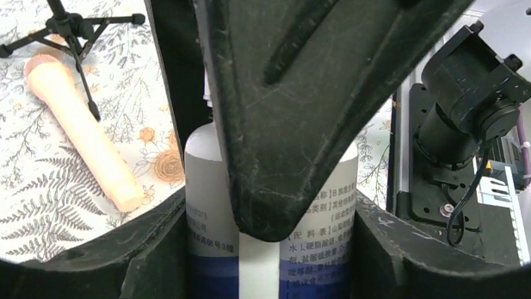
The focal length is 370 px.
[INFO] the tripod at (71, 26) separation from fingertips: 41.6cm
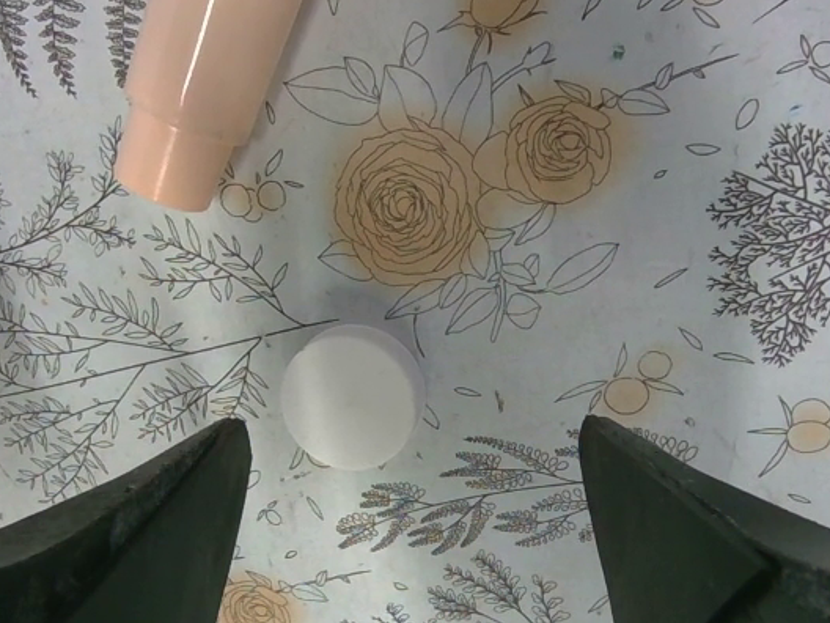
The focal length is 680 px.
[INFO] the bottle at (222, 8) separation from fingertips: 10.2cm
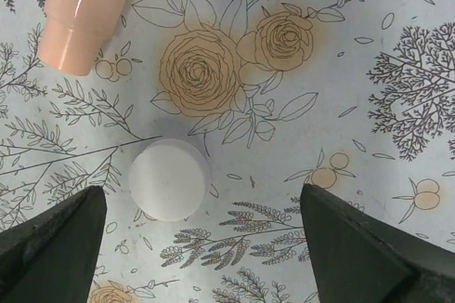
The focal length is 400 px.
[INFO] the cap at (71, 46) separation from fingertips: 8.7cm
